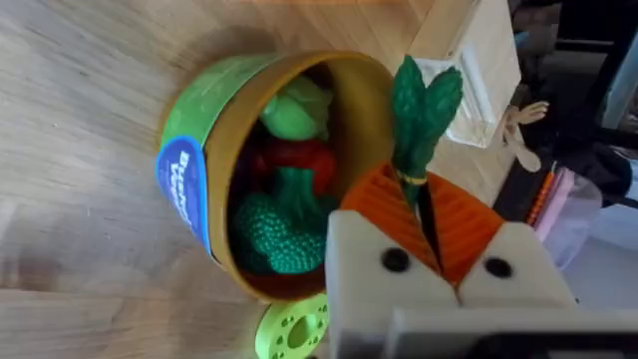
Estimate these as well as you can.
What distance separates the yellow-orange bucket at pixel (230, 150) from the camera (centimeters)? 14.6cm.
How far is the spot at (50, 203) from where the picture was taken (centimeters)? 19.1cm.
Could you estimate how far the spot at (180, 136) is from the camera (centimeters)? 17.8cm.
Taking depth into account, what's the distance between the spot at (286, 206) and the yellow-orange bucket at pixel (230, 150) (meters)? 0.050m.
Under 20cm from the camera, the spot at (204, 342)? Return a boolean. False
